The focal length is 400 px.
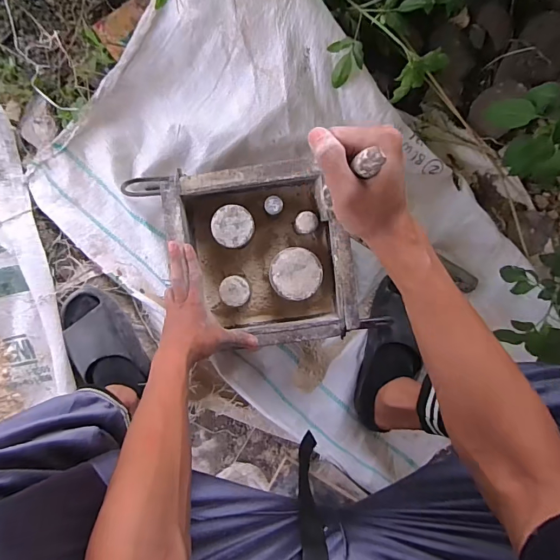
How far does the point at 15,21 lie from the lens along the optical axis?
2.093 ft

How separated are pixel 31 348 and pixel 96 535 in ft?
1.648

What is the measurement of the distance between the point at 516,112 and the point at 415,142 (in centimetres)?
15.1

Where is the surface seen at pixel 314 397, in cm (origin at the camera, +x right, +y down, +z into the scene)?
(5.8, 19.6, 66.9)

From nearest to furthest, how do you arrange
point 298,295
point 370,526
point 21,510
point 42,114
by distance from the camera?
point 21,510, point 370,526, point 298,295, point 42,114

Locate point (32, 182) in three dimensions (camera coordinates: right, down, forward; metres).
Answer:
(-0.409, -0.162, 0.660)

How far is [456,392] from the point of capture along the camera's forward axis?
322 millimetres

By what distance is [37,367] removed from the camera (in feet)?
2.181

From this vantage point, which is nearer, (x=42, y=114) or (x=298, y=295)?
(x=298, y=295)

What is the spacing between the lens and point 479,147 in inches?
25.14

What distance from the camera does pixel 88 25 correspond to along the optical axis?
1.986 feet

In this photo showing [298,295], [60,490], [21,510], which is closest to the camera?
[21,510]

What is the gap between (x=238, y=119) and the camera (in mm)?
581

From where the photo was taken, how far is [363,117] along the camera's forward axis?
1.917 feet

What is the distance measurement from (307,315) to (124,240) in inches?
12.57

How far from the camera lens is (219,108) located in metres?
0.588

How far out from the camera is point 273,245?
0.623 metres

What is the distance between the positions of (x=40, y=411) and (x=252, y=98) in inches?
18.55

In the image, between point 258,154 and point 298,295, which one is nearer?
point 298,295

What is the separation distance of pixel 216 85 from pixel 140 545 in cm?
55.4

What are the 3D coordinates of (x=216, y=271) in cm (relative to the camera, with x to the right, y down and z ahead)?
(-9.9, -1.3, 62.1)

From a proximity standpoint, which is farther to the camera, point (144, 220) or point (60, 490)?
point (144, 220)

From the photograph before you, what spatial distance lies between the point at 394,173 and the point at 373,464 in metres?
0.529
